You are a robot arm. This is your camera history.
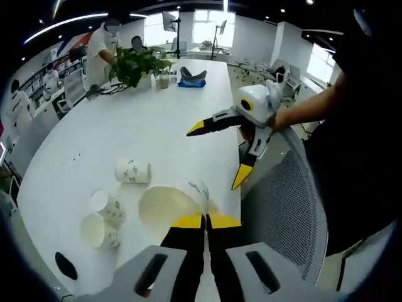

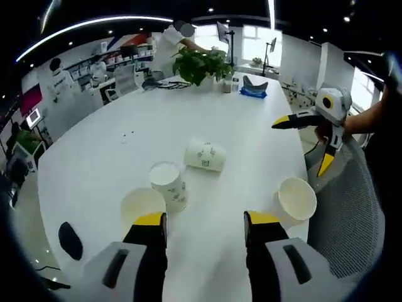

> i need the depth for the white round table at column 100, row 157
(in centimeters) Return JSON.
{"result_cm": 34.5}
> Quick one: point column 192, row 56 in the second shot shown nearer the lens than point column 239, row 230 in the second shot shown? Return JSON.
{"result": false}
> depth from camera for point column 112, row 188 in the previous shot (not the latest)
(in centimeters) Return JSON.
{"result_cm": 29.8}
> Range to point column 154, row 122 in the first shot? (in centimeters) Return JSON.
{"result_cm": 50.5}
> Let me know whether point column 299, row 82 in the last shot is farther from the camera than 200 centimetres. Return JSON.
{"result": true}
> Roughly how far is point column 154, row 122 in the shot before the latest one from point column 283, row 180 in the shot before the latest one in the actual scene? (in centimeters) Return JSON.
{"result_cm": 49.4}
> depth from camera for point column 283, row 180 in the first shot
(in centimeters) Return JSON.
{"result_cm": 28.4}
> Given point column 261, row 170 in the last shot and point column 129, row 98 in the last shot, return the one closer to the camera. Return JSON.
{"result": "point column 261, row 170 in the last shot"}
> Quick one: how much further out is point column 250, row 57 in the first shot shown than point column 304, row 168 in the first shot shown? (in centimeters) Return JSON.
{"result_cm": 362.5}
